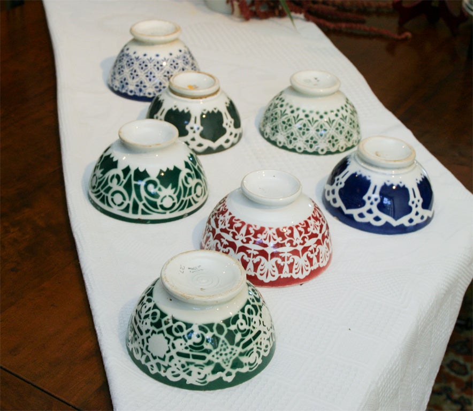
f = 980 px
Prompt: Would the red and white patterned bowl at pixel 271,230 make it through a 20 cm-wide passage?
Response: Yes

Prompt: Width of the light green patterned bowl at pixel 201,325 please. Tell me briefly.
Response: 13.1 cm wide.

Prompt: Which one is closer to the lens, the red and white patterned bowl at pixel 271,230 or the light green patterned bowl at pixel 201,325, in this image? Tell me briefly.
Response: That would be the light green patterned bowl.

